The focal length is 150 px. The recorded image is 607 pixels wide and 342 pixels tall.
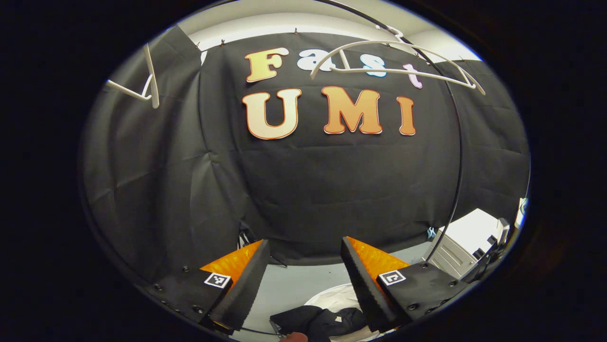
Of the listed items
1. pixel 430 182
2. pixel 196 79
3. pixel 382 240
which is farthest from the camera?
pixel 382 240

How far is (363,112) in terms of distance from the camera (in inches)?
27.63

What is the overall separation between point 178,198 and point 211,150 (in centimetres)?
35.8

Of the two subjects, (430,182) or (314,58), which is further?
(430,182)

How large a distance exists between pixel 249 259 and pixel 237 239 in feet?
3.170

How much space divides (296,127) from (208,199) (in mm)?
661

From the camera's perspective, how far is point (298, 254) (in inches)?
40.55

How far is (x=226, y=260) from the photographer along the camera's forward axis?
88mm

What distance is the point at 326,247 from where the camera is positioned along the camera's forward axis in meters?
1.006

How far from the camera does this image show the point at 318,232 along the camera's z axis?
0.966 m

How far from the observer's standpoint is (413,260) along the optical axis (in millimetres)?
826

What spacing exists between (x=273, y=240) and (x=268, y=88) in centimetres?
111.6

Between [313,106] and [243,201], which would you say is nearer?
[313,106]

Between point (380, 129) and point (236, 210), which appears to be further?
point (236, 210)

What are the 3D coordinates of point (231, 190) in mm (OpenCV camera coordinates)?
(-428, 117, 833)

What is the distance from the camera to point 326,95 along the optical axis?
67.6cm

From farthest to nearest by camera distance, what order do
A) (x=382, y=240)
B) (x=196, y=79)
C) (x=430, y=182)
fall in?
(x=382, y=240), (x=430, y=182), (x=196, y=79)

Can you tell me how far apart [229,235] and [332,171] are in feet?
2.585

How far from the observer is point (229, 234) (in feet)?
2.698

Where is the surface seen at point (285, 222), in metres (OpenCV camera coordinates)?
(-0.114, 0.367, 0.940)

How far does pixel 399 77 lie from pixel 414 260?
5.206ft

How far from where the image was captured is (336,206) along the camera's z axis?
903 mm

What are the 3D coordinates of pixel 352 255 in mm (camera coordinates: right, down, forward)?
(38, 73, 98)
